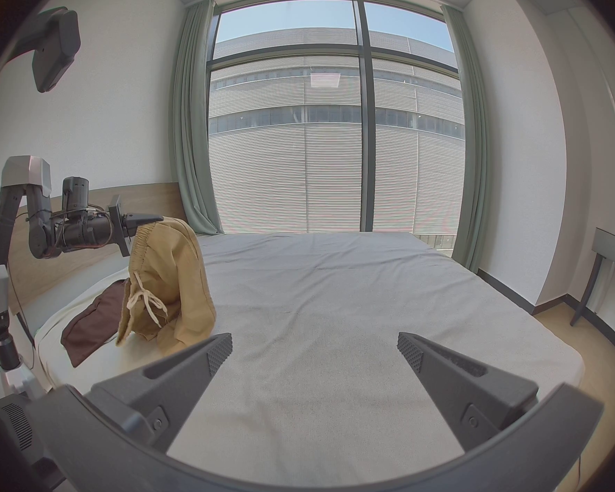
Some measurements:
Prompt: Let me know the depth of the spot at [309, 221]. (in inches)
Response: roughly 61.9 in

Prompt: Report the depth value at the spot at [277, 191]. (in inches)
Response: roughly 58.7 in

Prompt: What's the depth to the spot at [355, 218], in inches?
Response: roughly 61.5 in

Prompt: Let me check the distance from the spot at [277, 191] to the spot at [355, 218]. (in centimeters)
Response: roughly 72.0 cm

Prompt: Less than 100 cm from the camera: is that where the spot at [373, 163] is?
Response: no

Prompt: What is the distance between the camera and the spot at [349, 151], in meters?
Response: roughly 1.392 m

